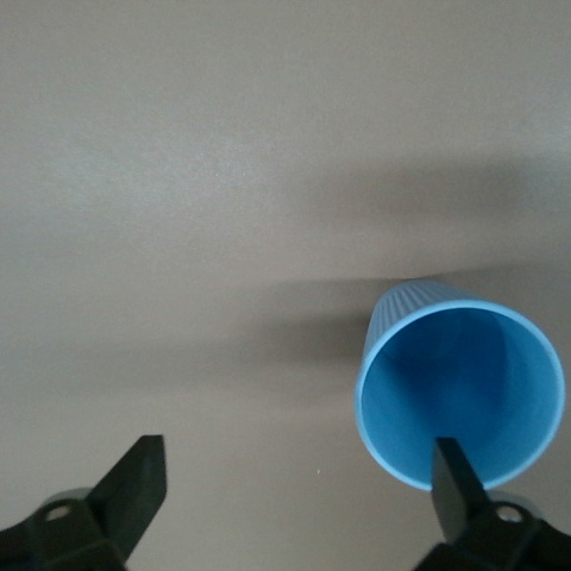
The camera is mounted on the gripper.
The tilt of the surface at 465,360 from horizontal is 79 degrees.
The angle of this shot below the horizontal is 76 degrees.
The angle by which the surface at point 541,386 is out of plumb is 3 degrees.
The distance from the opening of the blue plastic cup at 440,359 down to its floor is 4 inches.
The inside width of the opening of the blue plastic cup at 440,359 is 3 inches.
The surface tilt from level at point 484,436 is 89 degrees.
